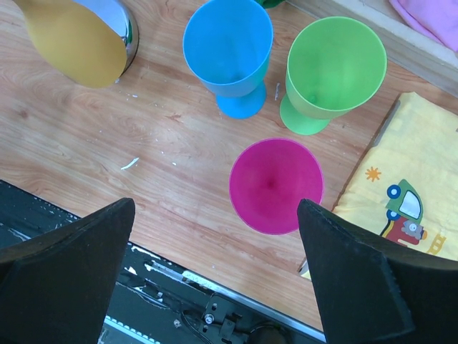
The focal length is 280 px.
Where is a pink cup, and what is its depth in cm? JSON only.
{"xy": [275, 173], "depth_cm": 32.0}
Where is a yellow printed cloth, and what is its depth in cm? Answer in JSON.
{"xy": [399, 196], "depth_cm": 36.7}
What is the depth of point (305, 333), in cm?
39.2
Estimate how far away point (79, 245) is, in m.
0.10
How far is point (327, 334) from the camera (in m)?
0.11
